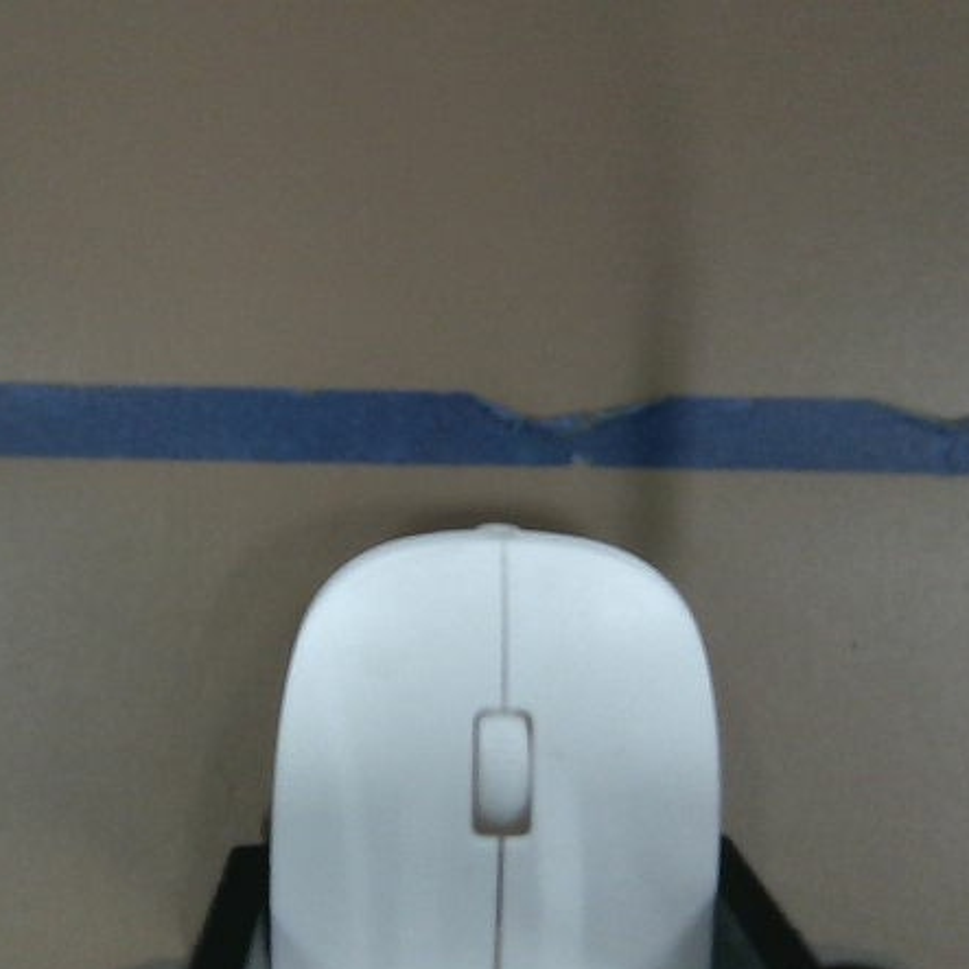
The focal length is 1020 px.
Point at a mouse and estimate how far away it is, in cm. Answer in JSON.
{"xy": [497, 781], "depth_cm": 12.8}
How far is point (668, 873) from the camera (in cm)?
13.0
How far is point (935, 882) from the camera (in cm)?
15.7
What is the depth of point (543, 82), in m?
0.127
